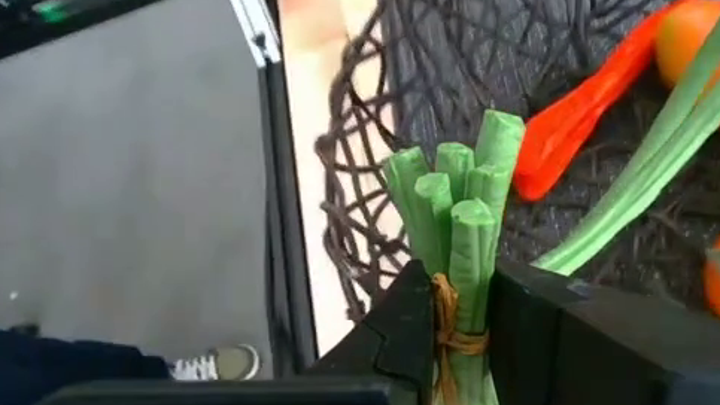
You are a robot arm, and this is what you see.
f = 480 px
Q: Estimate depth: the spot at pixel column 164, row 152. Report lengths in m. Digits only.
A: 1.506
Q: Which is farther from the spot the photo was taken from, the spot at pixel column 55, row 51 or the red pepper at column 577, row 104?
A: spot at pixel column 55, row 51
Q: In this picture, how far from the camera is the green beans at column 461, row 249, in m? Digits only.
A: 0.089
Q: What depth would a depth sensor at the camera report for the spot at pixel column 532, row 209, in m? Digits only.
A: 0.263
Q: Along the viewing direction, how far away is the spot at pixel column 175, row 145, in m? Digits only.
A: 1.505
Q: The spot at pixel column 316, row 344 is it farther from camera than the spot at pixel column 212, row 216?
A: no
